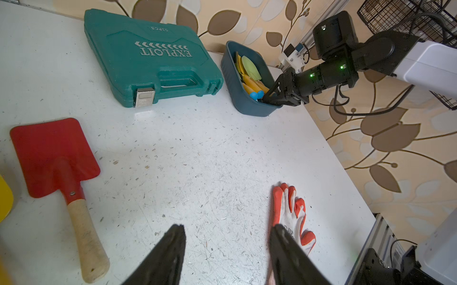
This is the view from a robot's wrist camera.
<question>Plotting raw top-origin pixel (x, y) centers on a standard y-up chart, which point sits nearer the chart's top, the red shovel located at <57, 161> or the handle located at <94, 260>?</question>
<answer>the handle</answer>
<question>To get rid of the handle located at <94, 260> with a single half-width crop, which side should I cut away, right or left?</question>
<answer>left</answer>
